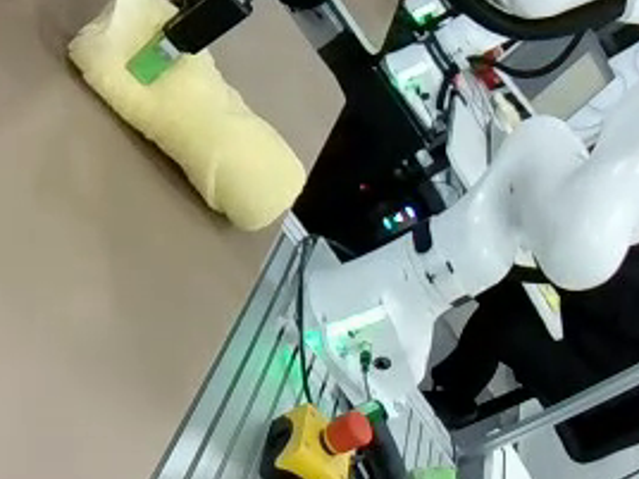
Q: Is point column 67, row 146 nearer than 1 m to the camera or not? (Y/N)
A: Y
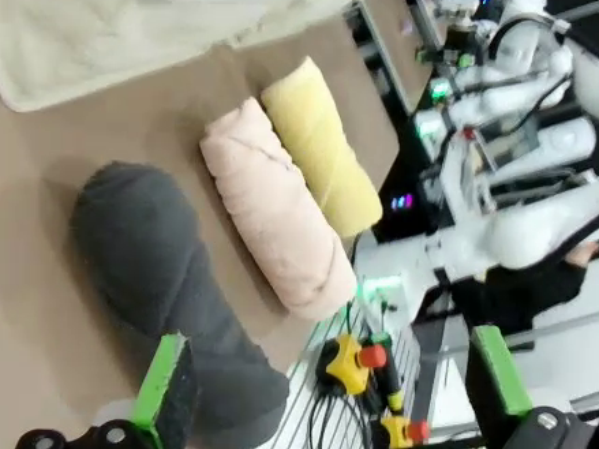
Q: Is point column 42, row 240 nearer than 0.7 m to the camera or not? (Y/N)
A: Y
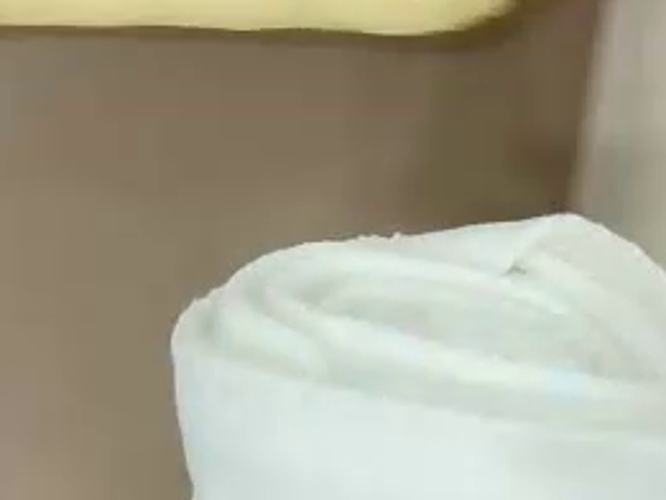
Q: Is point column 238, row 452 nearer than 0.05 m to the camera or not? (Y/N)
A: N
